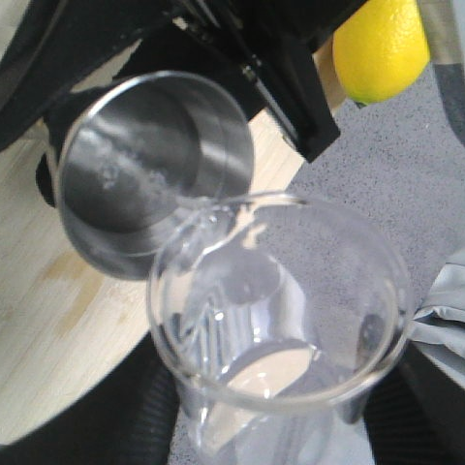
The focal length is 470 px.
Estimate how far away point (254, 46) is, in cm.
14.9
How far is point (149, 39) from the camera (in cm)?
12.7
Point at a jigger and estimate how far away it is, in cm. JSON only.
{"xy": [149, 160], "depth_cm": 11.7}
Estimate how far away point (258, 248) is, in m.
0.117
